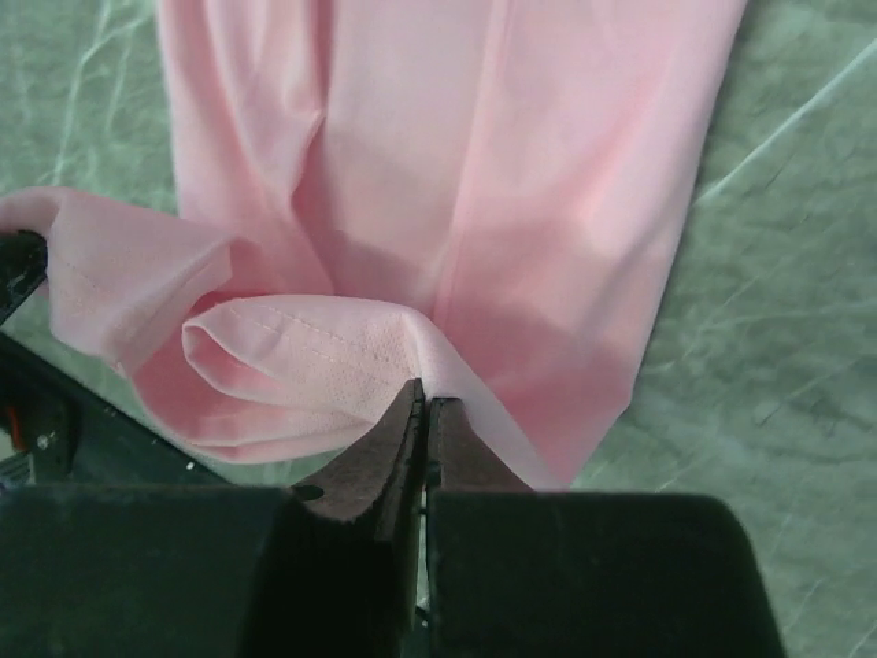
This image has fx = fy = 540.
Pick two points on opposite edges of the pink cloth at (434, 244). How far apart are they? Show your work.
True size ≈ 21.2 cm
Opposite edges: (50, 244), (676, 244)
Size in pixels = 676 - 50 = 626 px
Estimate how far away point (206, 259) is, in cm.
17.6
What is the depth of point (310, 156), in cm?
24.4
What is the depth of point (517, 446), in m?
0.16
